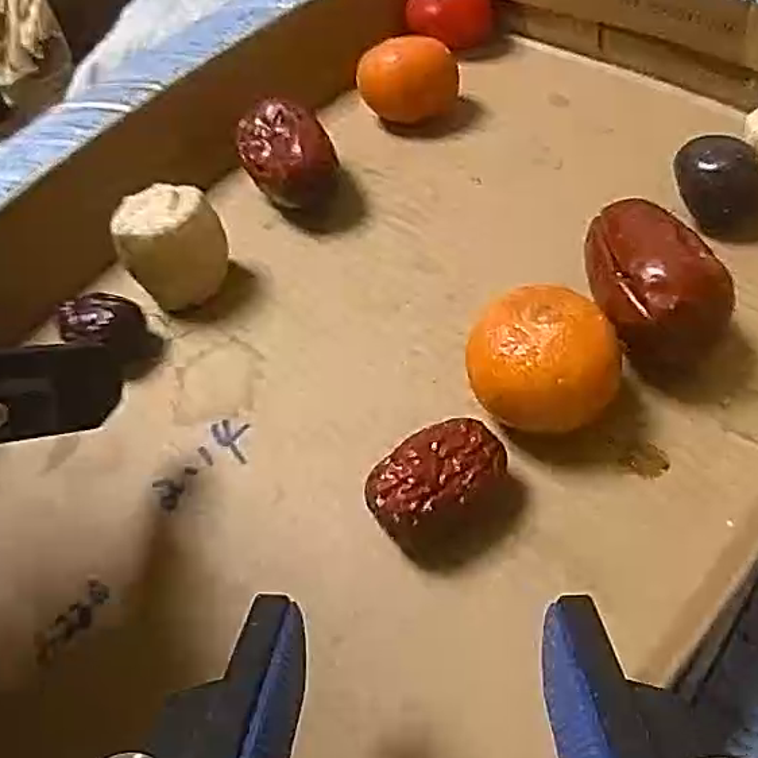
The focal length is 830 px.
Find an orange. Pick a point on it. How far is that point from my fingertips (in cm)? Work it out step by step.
Where the fingertips would meet: at (421, 631), depth ~ 12.9 cm
Orange: at (538, 347), depth ~ 16.2 cm
Forward = object depth - fingertip depth = 16.2 - 12.9 = 3.3 cm
Right of the fingertips ~ 2.3 cm
Down from the fingertips ~ -4.7 cm
Straight-line distance = sqrt(forward**2 + right**2 + down**2) = sqrt(3.3**2 + 2.3**2 + (-4.7)**2) = 6.2 cm
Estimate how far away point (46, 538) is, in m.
0.181
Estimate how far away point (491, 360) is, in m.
0.166
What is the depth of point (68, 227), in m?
0.227
